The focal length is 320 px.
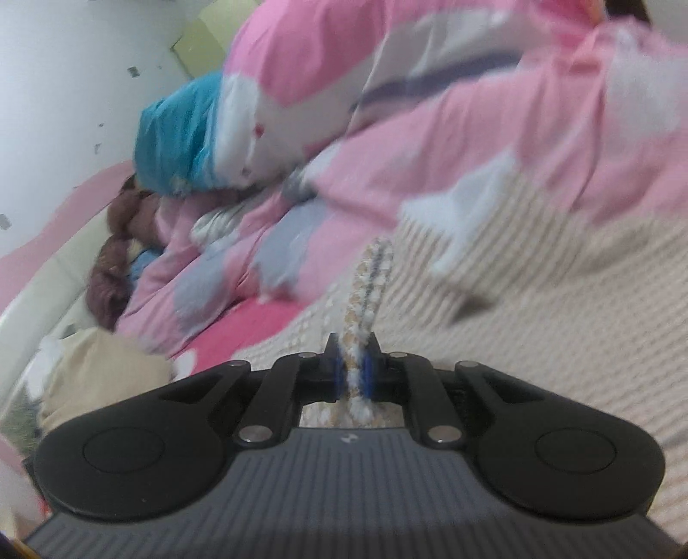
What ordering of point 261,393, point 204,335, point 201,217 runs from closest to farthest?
point 261,393, point 204,335, point 201,217

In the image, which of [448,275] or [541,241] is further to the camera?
[448,275]

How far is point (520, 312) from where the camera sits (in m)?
0.234

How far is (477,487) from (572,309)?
23.0 centimetres

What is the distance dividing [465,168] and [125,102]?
1892mm

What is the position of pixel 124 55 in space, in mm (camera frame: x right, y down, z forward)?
(-1403, -1286, 1308)

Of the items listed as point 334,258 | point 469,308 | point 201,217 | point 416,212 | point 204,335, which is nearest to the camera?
point 469,308

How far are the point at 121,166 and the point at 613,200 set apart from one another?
1.710m

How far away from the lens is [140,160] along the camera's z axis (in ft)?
2.000

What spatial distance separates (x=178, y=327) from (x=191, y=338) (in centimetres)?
3.7

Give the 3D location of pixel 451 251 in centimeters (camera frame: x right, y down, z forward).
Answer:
(9.9, -1.0, 29.8)

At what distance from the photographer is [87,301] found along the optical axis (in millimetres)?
768

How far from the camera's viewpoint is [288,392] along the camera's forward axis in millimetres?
73

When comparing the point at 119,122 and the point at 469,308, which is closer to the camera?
the point at 469,308

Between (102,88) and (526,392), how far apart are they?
2053 millimetres

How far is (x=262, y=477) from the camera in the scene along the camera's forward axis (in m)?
0.044

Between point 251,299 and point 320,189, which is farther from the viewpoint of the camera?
point 251,299

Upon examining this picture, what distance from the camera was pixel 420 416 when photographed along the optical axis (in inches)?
2.46

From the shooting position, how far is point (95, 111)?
114.4 centimetres

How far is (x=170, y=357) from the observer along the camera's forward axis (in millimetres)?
567

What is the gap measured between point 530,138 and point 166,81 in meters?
2.200

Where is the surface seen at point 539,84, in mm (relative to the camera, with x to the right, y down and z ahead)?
(206, -192, 262)

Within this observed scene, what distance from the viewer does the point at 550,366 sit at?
18.8 cm
